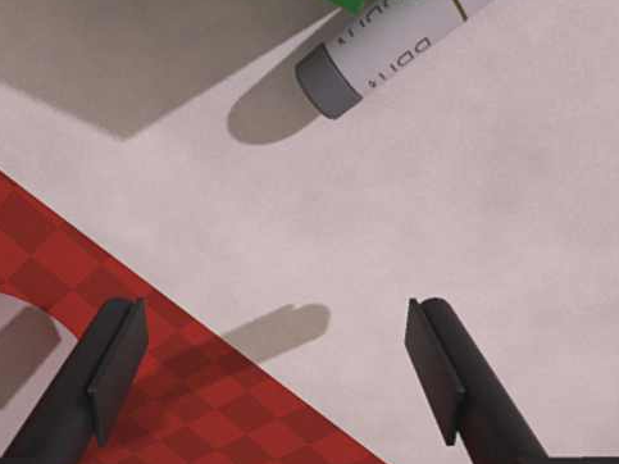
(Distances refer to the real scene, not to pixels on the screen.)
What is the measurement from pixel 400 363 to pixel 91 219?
0.412 ft

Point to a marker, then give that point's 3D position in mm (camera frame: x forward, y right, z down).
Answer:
(423, 8), at (110, 25, -50)

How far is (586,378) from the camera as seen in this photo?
0.592 ft

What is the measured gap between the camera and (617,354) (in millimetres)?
174

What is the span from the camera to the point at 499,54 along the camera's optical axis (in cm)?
13.0

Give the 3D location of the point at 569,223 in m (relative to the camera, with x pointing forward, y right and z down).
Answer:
(0.151, 0.078, -0.003)

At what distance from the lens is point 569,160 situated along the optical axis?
0.466ft

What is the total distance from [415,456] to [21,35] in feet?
0.707

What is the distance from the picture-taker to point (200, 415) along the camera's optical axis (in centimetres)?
21.5

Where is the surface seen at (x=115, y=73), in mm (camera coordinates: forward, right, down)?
(142, -58, -47)

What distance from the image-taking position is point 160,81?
142 millimetres

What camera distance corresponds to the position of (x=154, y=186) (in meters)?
0.159

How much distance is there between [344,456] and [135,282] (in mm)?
121

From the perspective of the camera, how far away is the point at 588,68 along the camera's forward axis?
0.425 feet

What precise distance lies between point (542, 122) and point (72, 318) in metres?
0.183
